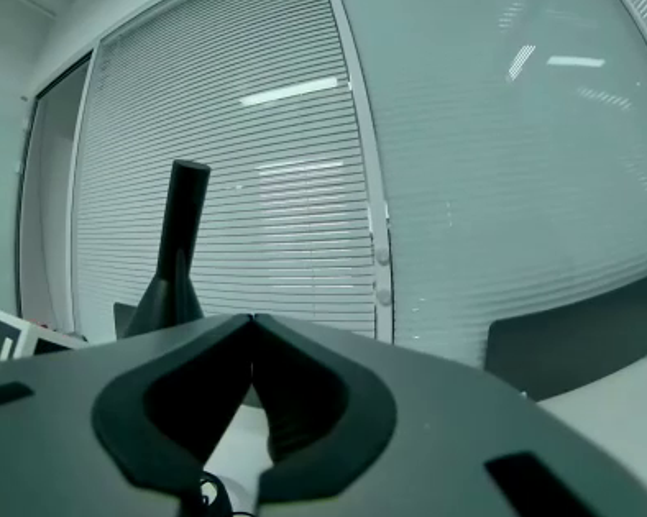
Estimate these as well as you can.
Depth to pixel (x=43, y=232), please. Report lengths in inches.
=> Close to 44.9 in.
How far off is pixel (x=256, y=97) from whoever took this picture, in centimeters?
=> 60.2 cm, roughly.
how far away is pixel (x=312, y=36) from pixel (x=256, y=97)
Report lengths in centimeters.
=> They're about 26.2 cm apart.
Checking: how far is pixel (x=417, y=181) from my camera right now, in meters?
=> The camera is 0.574 m from pixel (x=417, y=181).
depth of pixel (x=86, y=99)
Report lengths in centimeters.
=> About 67.3 cm.
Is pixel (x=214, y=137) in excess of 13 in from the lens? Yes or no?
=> yes
